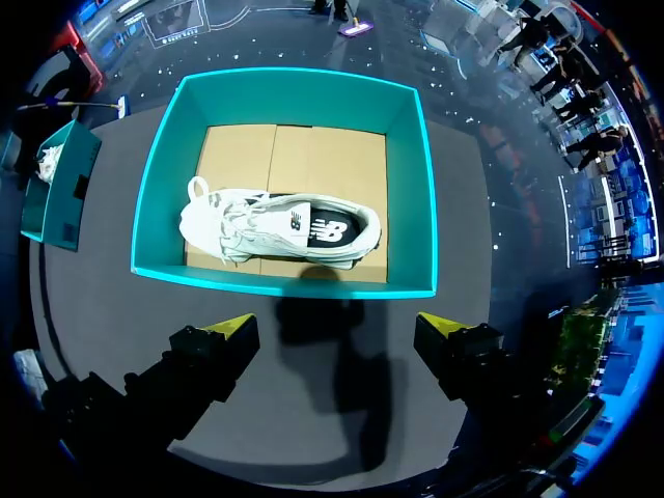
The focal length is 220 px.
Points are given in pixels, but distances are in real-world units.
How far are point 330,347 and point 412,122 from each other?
1.246 feet

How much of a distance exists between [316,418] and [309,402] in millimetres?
47

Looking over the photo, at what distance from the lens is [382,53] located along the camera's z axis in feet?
1.495

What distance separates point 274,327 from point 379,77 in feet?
1.964

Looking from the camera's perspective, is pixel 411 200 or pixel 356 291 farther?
pixel 411 200

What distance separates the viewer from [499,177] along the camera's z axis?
45.8 cm

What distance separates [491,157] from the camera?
463mm

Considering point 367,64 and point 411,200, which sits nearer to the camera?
point 411,200

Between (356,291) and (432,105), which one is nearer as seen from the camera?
(356,291)

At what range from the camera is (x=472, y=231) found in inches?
16.35

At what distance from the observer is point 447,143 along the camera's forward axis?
17.12 inches

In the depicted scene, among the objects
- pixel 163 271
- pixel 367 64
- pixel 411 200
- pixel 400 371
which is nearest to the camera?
pixel 163 271

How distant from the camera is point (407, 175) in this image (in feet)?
1.001

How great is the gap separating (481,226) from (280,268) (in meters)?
0.438

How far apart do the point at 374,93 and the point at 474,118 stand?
16.54 inches

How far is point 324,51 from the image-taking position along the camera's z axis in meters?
0.423

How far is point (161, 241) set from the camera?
242 mm

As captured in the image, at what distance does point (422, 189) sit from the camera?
0.260 meters

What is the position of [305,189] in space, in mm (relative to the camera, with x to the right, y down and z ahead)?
(-48, -85, 359)

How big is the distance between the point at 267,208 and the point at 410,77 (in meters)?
0.537

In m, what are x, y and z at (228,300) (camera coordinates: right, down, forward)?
(-0.173, 0.099, 0.324)

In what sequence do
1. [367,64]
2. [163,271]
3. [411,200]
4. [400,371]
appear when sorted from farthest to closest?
[367,64] → [400,371] → [411,200] → [163,271]

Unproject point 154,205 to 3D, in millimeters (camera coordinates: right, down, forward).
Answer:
(-238, -45, 216)
